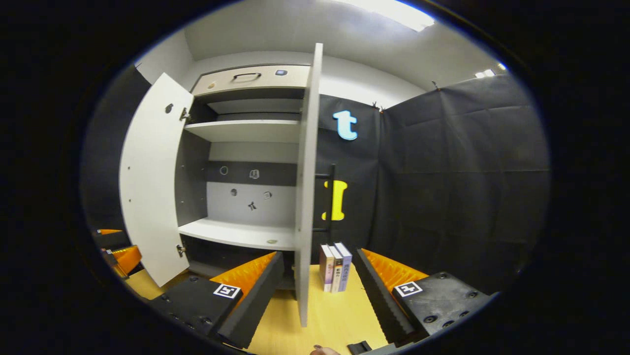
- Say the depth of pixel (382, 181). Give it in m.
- about 1.151 m
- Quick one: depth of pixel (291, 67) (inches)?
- about 17.5 in
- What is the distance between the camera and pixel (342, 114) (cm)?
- about 112.2 cm
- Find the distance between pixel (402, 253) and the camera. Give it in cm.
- about 85.9 cm
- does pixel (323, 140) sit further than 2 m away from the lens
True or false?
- false
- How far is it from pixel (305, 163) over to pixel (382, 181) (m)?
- about 1.082 m
